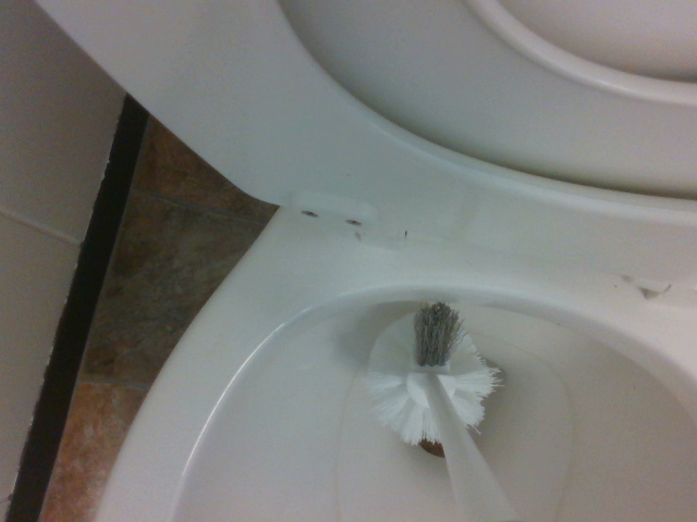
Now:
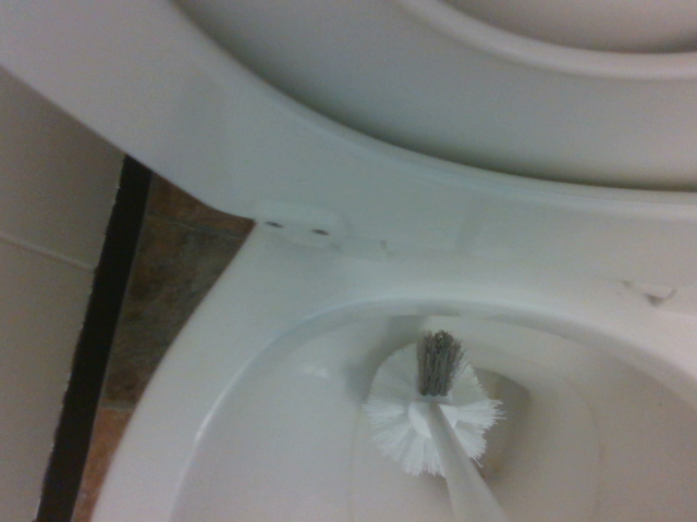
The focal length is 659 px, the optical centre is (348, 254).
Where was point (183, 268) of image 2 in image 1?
[168, 245]
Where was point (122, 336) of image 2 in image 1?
[103, 312]
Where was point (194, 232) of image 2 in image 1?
[180, 209]
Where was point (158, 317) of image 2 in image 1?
[141, 293]
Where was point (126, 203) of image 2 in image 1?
[112, 178]
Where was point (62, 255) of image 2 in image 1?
[48, 228]
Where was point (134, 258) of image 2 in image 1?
[117, 233]
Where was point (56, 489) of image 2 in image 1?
[33, 463]
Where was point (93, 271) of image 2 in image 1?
[76, 245]
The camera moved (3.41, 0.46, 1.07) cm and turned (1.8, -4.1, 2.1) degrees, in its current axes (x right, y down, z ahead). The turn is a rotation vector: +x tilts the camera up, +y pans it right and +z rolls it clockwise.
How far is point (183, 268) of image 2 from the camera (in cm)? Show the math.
Match in image 1: (168, 245)
Lens distortion: small
With the camera's turn undone = (168, 245) rotated by (-1.8, 4.1, -2.1) degrees = (218, 271)
Parallax in x = 218 − 183 = 35 px
Pixels from centre = 218 − 348 = -130 px
Depth = (focal length × move right − pixels from centre × move ahead) / parallax = (659 × 3.41 − (-130) × 1.07) / 35 = (2247.19 − (-139.1)) / 35 = 2386.29 / 35 = 68.2 cm
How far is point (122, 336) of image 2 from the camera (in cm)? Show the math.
Match in image 1: (103, 312)
Lens distortion: small
With the camera's turn undone = (103, 312) rotated by (-1.8, 4.1, -2.1) degrees = (157, 339)
Parallax in x = 157 − 122 = 35 px
Pixels from centre = 157 − 348 = -191 px
Depth = (focal length × move right − pixels from centre × move ahead) / parallax = (659 × 3.41 − (-191) × 1.07) / 35 = (2247.19 − (-204.37)) / 35 = 2451.56 / 35 = 70.0 cm
